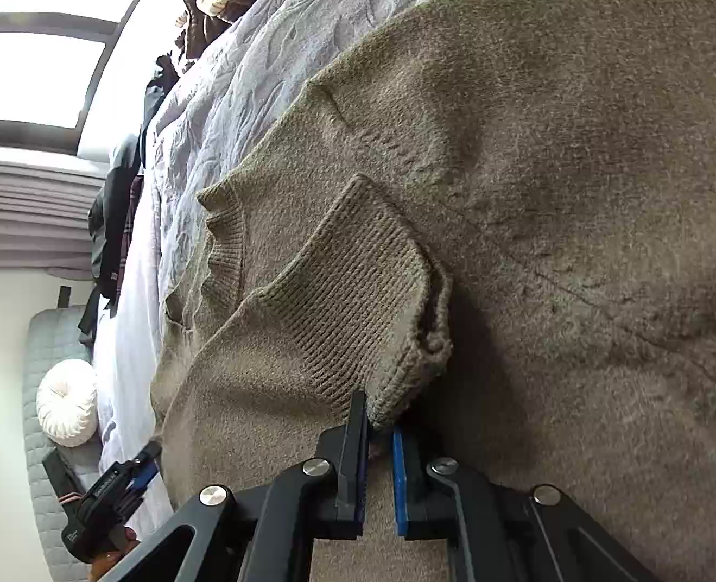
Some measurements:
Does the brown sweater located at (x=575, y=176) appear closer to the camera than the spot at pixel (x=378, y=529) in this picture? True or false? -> true
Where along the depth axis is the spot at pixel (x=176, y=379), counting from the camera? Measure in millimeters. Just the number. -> 263
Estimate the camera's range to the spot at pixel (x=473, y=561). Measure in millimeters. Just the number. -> 44
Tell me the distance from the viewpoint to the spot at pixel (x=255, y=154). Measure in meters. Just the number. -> 0.171
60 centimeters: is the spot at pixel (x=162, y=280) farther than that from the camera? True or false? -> false
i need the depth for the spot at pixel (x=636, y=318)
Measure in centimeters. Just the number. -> 5.8
